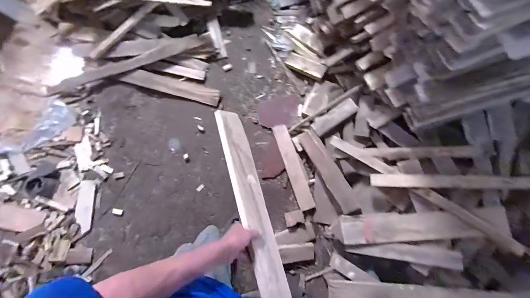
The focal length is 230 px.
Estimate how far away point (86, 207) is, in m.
1.402
